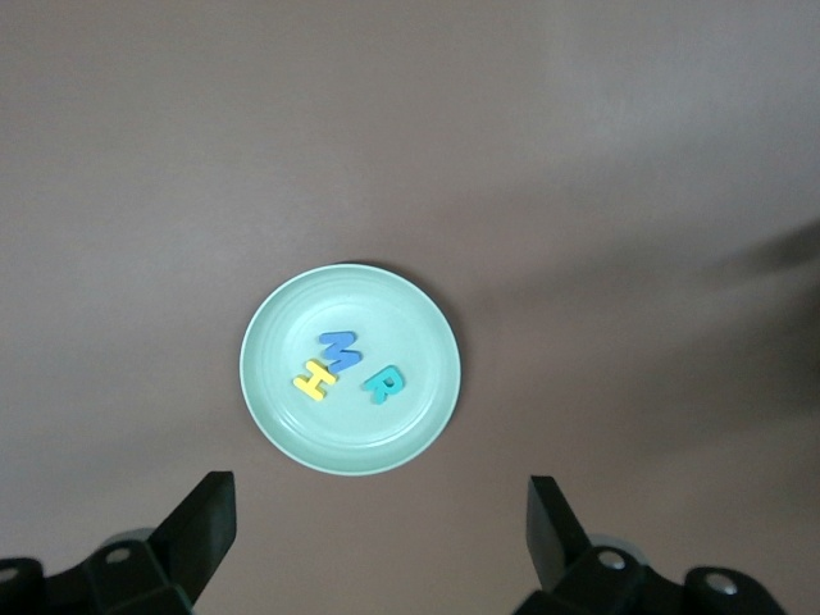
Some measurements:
The Euclidean distance from the gripper fingertips to the round mint-green plate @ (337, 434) is 32.7 centimetres.
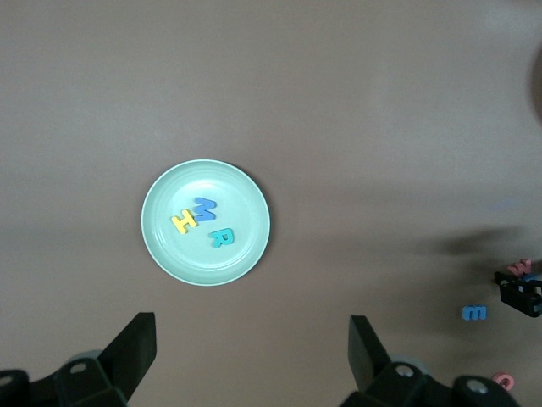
The Euclidean distance from the gripper fingertips to the round mint-green plate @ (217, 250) is 37.7 centimetres.
